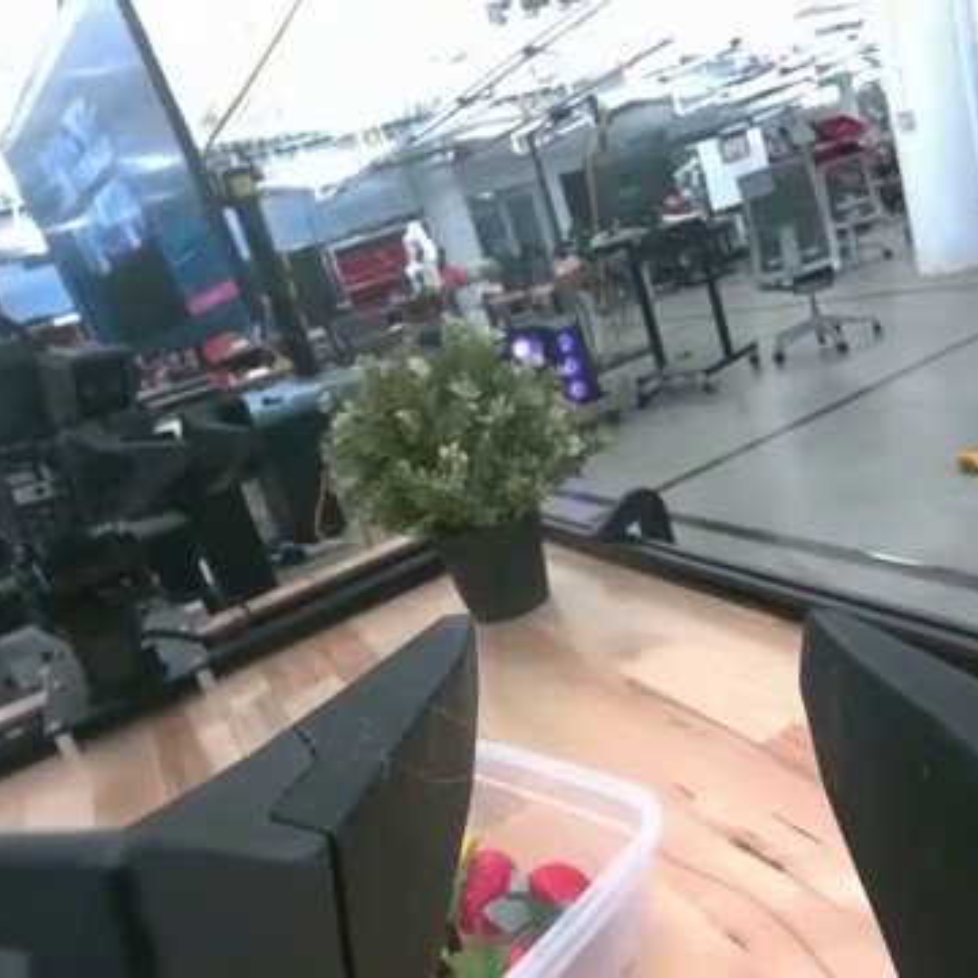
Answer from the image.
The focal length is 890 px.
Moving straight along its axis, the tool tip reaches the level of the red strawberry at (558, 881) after 164 mm.
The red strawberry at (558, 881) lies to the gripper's left.
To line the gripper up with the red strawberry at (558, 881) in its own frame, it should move 11 mm left and 198 mm down.
